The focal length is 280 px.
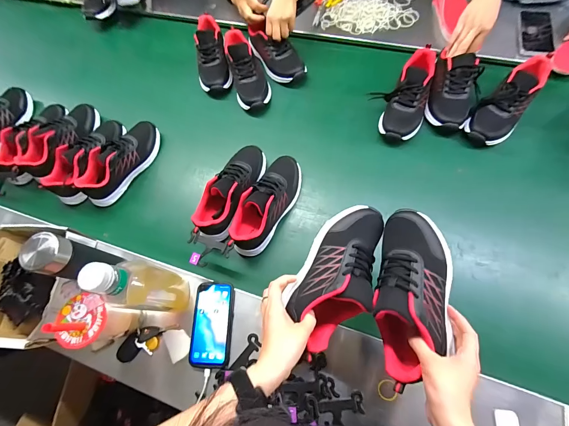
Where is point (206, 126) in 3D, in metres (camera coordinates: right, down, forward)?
(-0.219, -0.244, 0.782)

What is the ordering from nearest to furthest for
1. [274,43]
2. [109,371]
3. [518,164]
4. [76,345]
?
[76,345], [109,371], [518,164], [274,43]

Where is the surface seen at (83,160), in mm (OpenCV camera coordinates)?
(-505, -133, 700)

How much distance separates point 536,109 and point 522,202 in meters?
0.25

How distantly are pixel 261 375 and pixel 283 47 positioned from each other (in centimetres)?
79.5

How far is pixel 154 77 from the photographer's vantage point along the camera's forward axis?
33.46 inches

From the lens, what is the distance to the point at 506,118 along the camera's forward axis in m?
0.64

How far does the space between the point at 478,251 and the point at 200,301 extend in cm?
59.2

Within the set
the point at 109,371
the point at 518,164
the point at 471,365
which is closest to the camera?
the point at 471,365

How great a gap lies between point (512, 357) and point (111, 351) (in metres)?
0.86

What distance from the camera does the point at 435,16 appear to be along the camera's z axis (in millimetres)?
818

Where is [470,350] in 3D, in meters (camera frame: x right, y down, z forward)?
(0.240, 0.178, 0.360)

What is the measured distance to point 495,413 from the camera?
1.545ft

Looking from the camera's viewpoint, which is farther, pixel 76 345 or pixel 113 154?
pixel 113 154

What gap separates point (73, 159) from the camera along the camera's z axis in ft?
2.27

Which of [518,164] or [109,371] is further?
[518,164]

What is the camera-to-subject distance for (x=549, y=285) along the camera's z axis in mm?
575

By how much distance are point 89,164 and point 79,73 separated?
0.43m

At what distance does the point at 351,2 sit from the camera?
33.98 inches

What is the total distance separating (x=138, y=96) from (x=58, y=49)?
479 mm

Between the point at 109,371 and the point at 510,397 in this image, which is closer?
the point at 510,397

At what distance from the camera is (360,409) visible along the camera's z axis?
492 mm

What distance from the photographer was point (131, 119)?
0.79m
